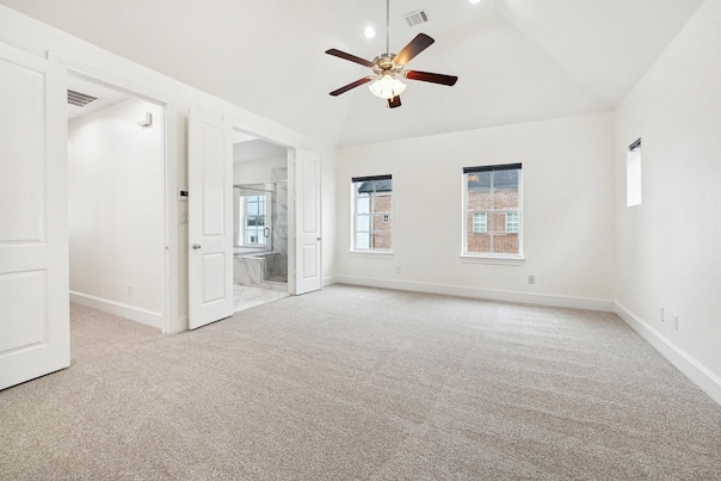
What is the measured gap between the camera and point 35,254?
2.34 meters

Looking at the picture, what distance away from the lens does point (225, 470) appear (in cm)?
150

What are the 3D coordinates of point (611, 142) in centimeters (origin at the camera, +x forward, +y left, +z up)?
(431, -335, 131)

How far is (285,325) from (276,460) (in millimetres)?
2185

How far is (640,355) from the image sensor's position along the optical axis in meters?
2.91

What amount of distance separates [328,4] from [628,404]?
4610 millimetres

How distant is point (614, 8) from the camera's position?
2.81 m

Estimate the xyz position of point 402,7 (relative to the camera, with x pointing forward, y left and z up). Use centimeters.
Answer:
(368, -49, 271)

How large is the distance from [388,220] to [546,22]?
3.52 metres

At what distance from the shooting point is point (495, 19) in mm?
3900

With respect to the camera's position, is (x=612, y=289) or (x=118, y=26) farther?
(x=612, y=289)

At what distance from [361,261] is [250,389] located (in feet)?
13.2

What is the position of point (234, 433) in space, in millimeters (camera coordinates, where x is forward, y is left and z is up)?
(1768, 699, -1069)

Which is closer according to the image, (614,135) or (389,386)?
(389,386)

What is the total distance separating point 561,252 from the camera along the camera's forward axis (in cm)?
459

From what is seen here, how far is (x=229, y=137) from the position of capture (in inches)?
153

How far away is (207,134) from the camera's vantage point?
11.8 feet

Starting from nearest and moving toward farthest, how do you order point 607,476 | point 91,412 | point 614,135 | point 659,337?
point 607,476 < point 91,412 < point 659,337 < point 614,135

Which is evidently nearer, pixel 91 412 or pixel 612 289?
pixel 91 412

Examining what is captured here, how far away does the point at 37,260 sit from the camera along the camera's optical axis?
2.35 metres

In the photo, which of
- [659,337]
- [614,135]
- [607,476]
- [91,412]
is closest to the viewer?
[607,476]

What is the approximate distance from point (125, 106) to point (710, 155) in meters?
5.73

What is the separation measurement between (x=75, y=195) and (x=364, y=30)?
4636 mm
